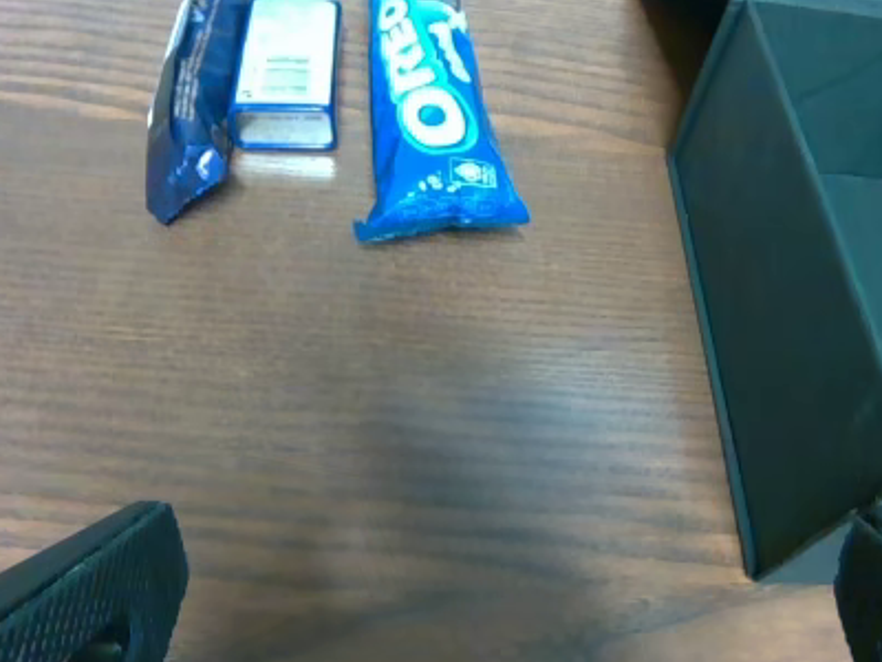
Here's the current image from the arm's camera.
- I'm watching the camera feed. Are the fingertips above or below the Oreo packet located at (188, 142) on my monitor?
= below
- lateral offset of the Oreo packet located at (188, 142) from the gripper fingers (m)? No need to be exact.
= left: 0.11
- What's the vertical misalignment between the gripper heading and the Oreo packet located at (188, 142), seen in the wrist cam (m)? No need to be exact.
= up: 0.01
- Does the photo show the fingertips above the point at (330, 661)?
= yes
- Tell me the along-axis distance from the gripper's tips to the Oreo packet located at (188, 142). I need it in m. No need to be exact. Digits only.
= 0.17
